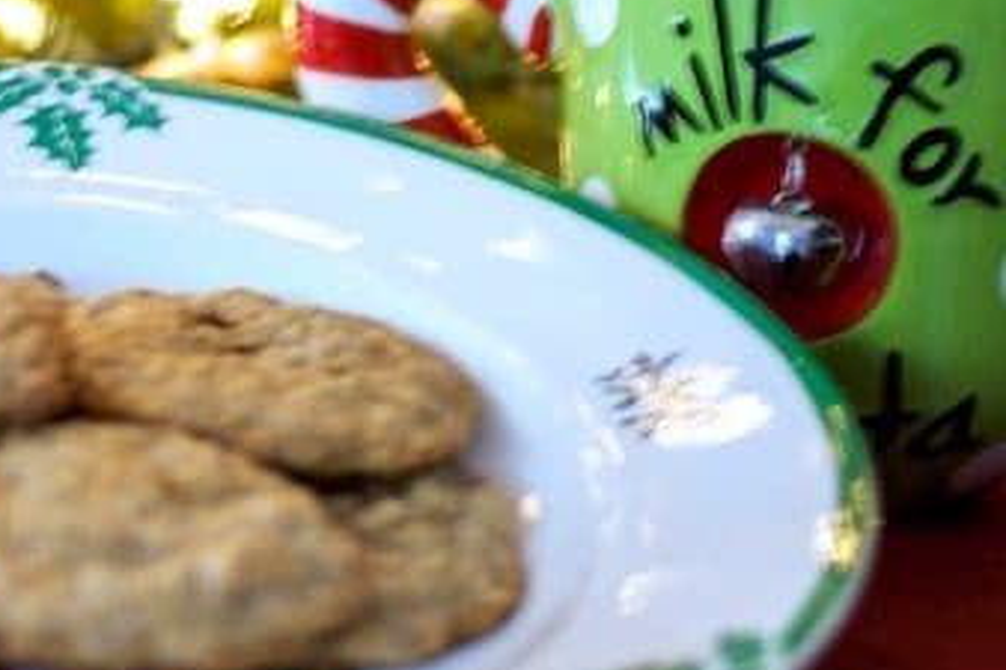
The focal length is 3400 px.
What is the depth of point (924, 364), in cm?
60.2
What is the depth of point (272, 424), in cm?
54.5
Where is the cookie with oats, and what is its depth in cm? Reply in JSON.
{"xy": [132, 558], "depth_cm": 50.2}
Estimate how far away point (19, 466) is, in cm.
52.1
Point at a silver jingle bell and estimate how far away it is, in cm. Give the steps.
Location: (784, 245)
Edge pixels: (721, 239), (846, 254)
Size in the image = sqrt((846 - 721)^2 + (254 - 239)^2) = 126 px
True size ≈ 2.2 cm
Distance from the camera = focal length * true size / size in the image = 3400 * 2.2 / 126 = 59.4 cm
